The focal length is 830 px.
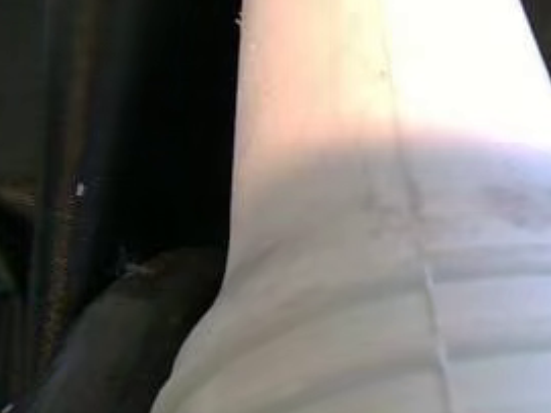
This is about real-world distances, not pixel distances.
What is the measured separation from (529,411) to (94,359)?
36mm

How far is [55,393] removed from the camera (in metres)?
0.068

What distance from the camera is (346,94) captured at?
0.248 feet

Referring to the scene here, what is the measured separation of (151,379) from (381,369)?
0.070 ft

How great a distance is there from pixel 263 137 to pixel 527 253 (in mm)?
31

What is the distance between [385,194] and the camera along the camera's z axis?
6.7 cm

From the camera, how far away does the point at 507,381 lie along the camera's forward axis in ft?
0.179

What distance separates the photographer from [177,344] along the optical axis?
2.80 inches

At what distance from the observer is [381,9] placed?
0.081 metres

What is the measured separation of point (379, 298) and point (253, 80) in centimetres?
3.9

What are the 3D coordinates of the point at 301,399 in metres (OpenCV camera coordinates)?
(0.002, 0.013, 0.057)

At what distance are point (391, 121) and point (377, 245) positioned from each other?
1.4cm

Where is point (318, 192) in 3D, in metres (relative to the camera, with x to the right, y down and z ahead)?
(0.004, -0.001, 0.071)

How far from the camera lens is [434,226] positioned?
2.48 inches

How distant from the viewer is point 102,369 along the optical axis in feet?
0.225

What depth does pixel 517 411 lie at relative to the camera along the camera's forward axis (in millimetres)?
54

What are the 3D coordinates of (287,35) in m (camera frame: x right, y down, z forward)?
(0.001, -0.018, 0.087)
